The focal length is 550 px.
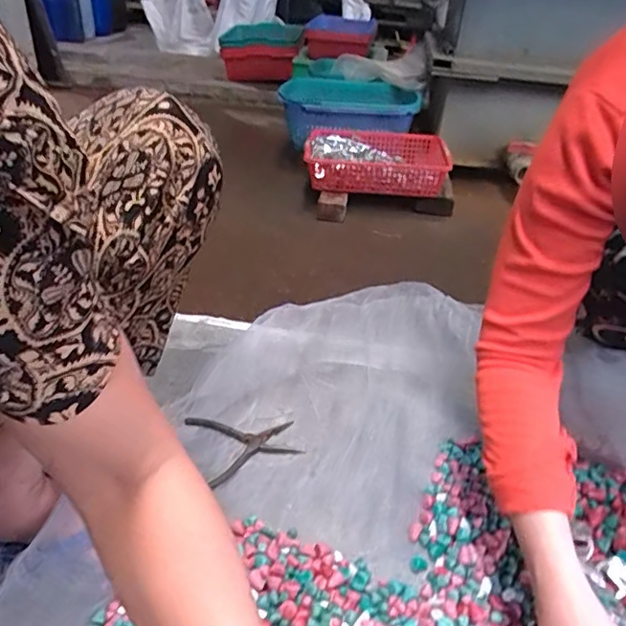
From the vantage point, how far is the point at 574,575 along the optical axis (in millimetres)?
397

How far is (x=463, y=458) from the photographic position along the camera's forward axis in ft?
2.09

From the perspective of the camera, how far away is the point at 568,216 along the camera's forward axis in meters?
0.46

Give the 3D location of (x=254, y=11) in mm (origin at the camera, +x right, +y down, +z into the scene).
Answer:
(-248, -1271, 2319)

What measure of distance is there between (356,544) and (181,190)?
0.39 meters

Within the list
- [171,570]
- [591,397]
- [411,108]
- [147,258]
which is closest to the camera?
[171,570]

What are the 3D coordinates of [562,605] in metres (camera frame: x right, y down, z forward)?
(0.176, 0.206, 0.387)

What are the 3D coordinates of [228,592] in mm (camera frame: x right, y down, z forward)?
(-47, 154, 302)

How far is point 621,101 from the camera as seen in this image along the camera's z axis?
0.41 m

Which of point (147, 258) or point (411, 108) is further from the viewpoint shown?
point (411, 108)

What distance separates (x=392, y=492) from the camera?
607mm

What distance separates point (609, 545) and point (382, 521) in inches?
8.39

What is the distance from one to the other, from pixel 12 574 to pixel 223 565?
26.1 centimetres

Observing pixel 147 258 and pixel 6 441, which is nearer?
pixel 147 258

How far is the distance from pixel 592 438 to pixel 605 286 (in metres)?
0.22

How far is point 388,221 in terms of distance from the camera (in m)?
1.53

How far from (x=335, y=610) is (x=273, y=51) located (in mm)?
2172

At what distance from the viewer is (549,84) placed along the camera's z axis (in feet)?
4.90

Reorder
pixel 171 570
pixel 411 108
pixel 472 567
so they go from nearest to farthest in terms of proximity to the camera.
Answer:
pixel 171 570 → pixel 472 567 → pixel 411 108

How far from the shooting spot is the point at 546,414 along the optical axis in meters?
0.48

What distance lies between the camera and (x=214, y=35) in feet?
8.22

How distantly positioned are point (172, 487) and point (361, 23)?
2.56m

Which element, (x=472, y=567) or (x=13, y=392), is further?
(x=472, y=567)
